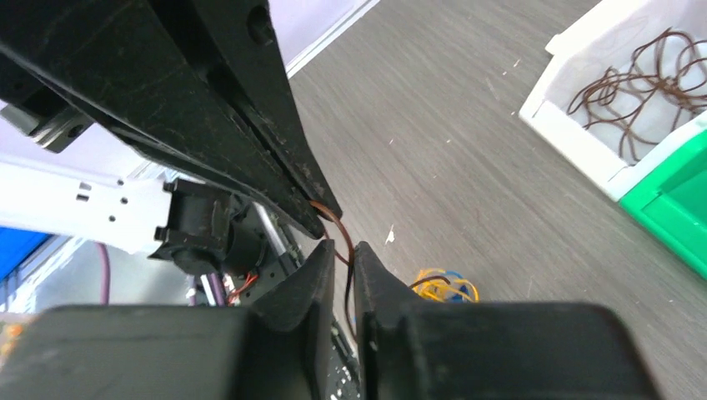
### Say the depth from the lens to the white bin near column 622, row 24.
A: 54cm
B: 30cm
B

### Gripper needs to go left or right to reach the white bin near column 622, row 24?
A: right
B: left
A

